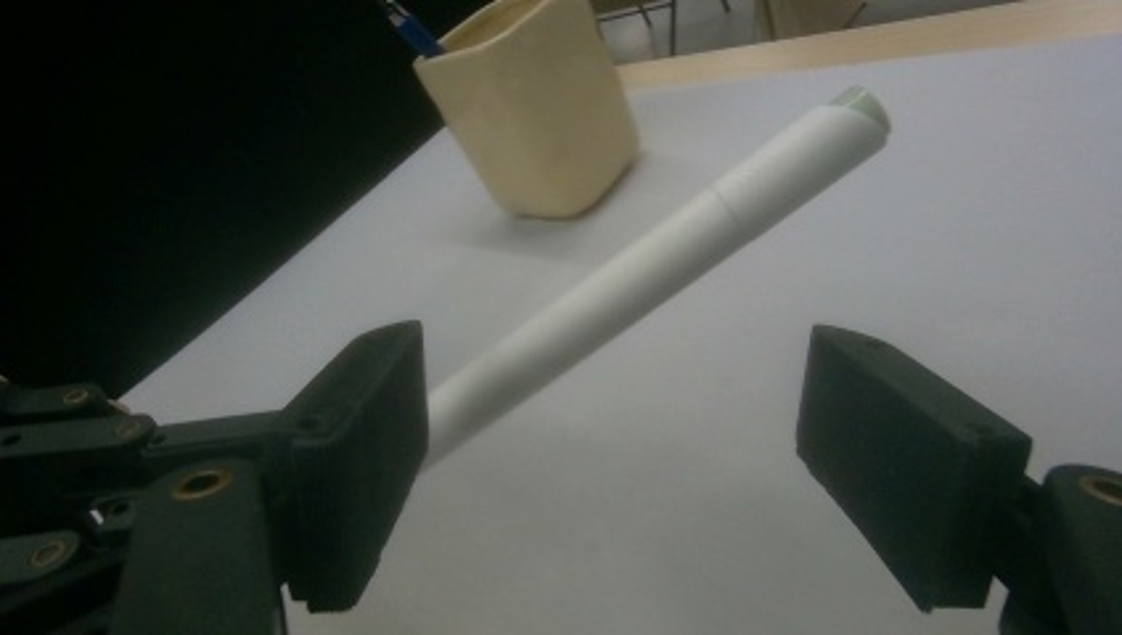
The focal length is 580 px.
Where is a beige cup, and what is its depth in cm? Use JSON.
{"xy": [525, 85], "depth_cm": 29.1}
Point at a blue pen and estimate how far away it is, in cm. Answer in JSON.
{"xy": [414, 33], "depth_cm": 31.1}
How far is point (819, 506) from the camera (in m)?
0.17
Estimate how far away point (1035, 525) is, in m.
0.06
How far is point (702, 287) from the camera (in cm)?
25.8
